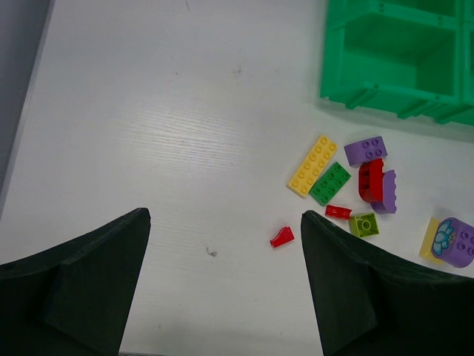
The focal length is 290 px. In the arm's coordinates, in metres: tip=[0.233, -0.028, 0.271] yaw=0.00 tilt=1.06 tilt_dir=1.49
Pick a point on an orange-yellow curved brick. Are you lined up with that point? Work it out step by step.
Orange-yellow curved brick: pixel (323, 150)
Going straight down, the gripper lands at: (205, 226)
Error right in the picture ~ 0.172 m
Error up in the picture ~ 0.112 m
Picture right, in the arm's axes = (cos(yaw), sin(yaw)) = (cos(0.00), sin(0.00)) = (1.000, 0.000)
Picture up, in the arm's axes = (-sin(yaw), cos(yaw)) = (0.000, 1.000)
Move = error right * picture right + error up * picture up = 0.172 * (1.000, 0.000) + 0.112 * (0.000, 1.000) = (0.172, 0.112) m
Target = tip + move = (0.233, -0.028) + (0.172, 0.112) = (0.405, 0.084) m
Distance to move = sqrt(0.172**2 + 0.112**2) = 0.205 m
Lined up (within 0.02 m)? 0.205 >= 0.02, so no
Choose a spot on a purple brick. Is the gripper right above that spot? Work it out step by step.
Purple brick: pixel (367, 150)
Going straight down, the gripper lands at: (205, 226)
Error right in the picture ~ 0.236 m
Error up in the picture ~ 0.111 m
Picture right, in the arm's axes = (cos(yaw), sin(yaw)) = (cos(0.00), sin(0.00)) = (1.000, 0.000)
Picture up, in the arm's axes = (-sin(yaw), cos(yaw)) = (0.000, 1.000)
Move = error right * picture right + error up * picture up = 0.236 * (1.000, 0.000) + 0.111 * (0.000, 1.000) = (0.236, 0.111) m
Target = tip + move = (0.233, -0.028) + (0.236, 0.111) = (0.469, 0.083) m
Distance to move = sqrt(0.236**2 + 0.111**2) = 0.261 m
Lined up (within 0.02 m)? 0.261 >= 0.02, so no
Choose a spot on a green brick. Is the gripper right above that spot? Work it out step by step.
Green brick: pixel (336, 176)
Going straight down, the gripper lands at: (205, 226)
Error right in the picture ~ 0.191 m
Error up in the picture ~ 0.073 m
Picture right, in the arm's axes = (cos(yaw), sin(yaw)) = (cos(0.00), sin(0.00)) = (1.000, 0.000)
Picture up, in the arm's axes = (-sin(yaw), cos(yaw)) = (0.000, 1.000)
Move = error right * picture right + error up * picture up = 0.191 * (1.000, 0.000) + 0.073 * (0.000, 1.000) = (0.191, 0.073) m
Target = tip + move = (0.233, -0.028) + (0.191, 0.073) = (0.424, 0.045) m
Distance to move = sqrt(0.191**2 + 0.073**2) = 0.204 m
Lined up (within 0.02 m)? 0.204 >= 0.02, so no
